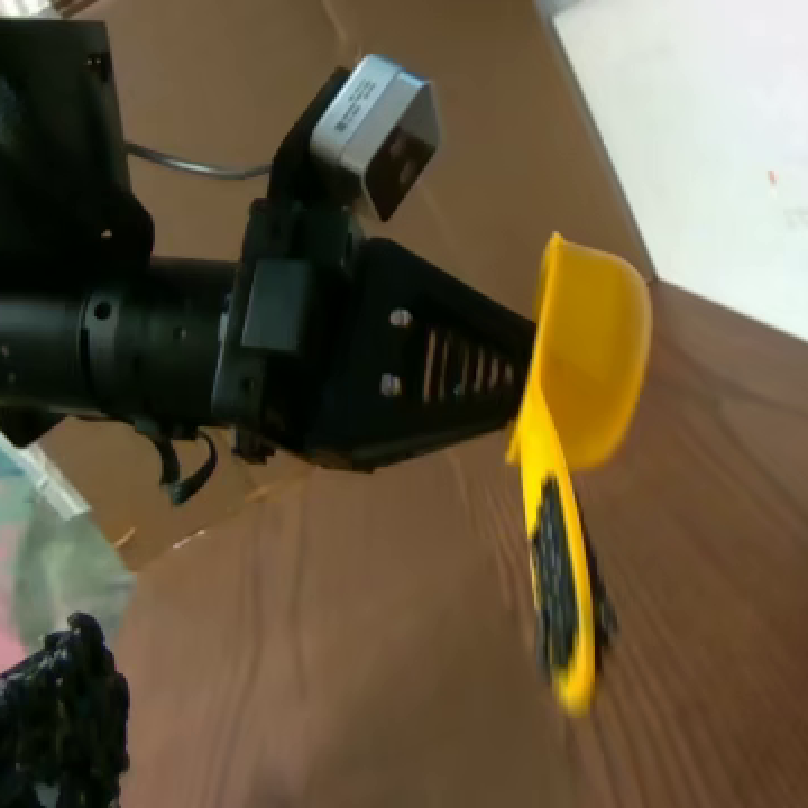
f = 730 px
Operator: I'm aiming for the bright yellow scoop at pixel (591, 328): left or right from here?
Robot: Right.
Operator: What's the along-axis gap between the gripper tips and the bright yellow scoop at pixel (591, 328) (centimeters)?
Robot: Roughly 10.6 cm.
